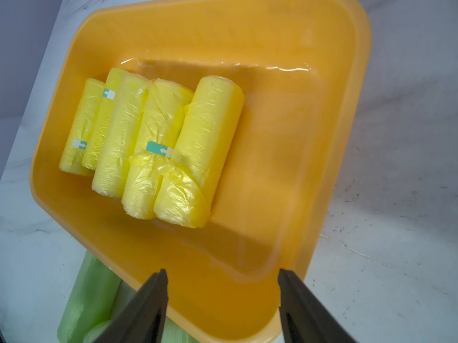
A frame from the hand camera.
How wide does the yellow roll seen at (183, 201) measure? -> approximately 2.0 inches
